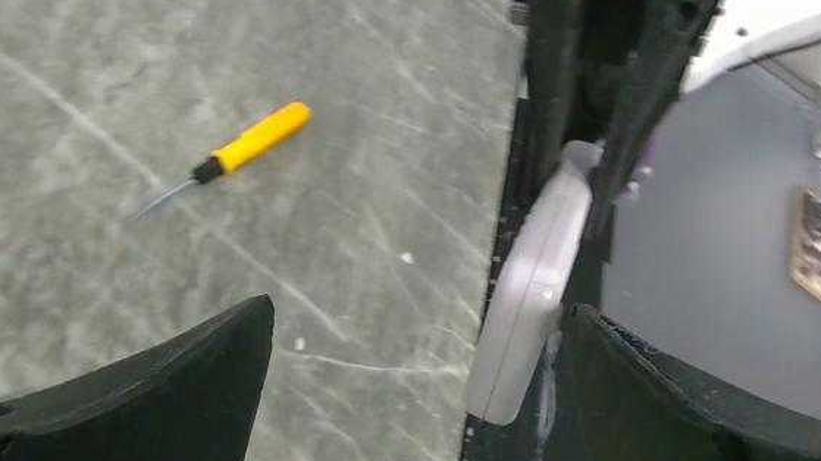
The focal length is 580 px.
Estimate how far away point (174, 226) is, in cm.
37.2
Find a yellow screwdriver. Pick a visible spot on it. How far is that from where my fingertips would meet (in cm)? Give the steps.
Where the fingertips would meet: at (418, 315), depth ≈ 14.9 cm
Yellow screwdriver: at (288, 119), depth ≈ 41.8 cm
Forward = object depth - fingertip depth = 41.8 - 14.9 = 26.9 cm
Right of the fingertips ≈ -10.5 cm
Down from the fingertips ≈ -11.1 cm
Distance = √(forward² + right² + down²) = √(26.9² + (-10.5)² + (-11.1)²) = 30.9 cm
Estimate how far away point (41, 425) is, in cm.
7.1
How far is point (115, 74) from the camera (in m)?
0.383
